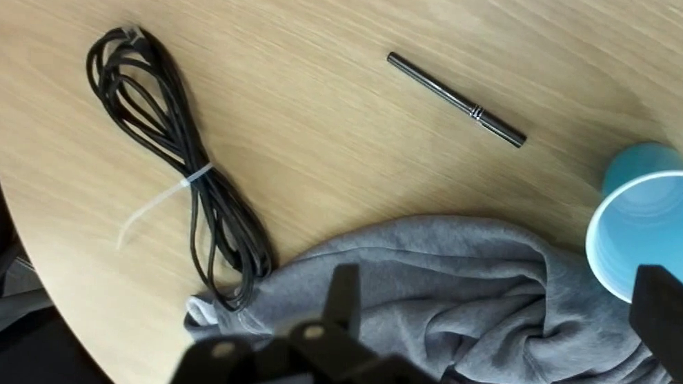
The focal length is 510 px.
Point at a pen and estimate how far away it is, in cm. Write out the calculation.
Pixel: (457, 99)
Edges: (387, 55), (524, 143)
Apparent span = √((524 - 387)² + (143 - 55)²) = 163 px
Actual span ≈ 13.7 cm
Depth = focal length × actual span / apparent span = 510 × 13.7 / 163 = 42.9 cm
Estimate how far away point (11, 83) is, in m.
0.563
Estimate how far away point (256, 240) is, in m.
0.534
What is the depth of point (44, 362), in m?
1.119
